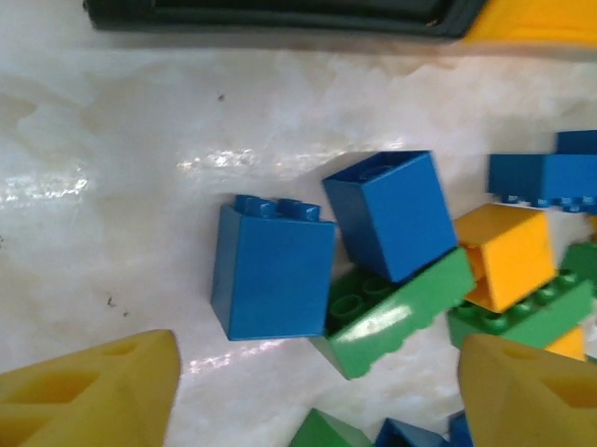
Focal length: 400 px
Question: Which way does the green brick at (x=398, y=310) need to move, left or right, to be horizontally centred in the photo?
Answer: Left

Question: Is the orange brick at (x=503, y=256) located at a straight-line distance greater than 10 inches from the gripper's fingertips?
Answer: No

